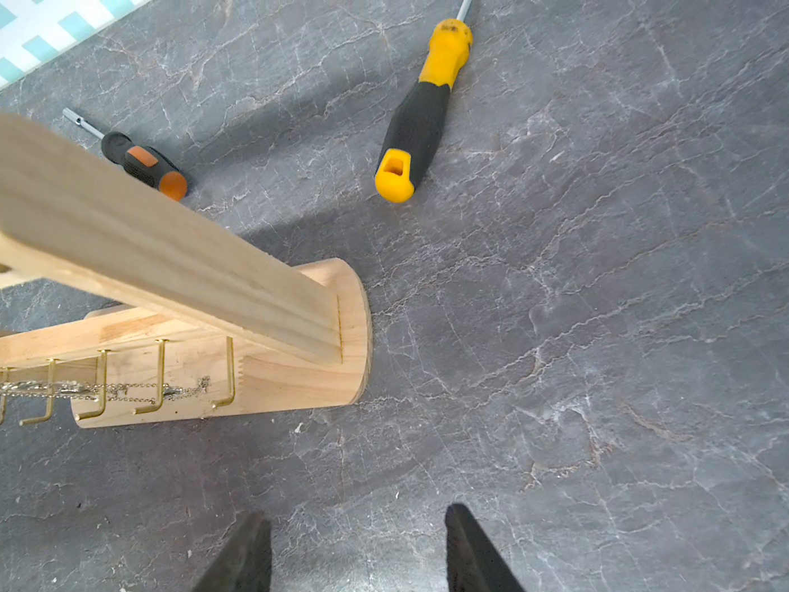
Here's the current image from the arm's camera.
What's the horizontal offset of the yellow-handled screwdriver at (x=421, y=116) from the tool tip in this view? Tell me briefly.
Just about 0.039 meters right.
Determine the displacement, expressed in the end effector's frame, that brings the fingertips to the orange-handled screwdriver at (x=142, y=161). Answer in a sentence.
The gripper should go 0.171 meters left, 0.063 meters up and 0.259 meters forward.
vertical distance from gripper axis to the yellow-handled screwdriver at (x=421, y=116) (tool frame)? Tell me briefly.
Moving 0.092 meters up aligns it.
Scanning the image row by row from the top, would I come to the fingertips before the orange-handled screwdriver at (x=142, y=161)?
No.
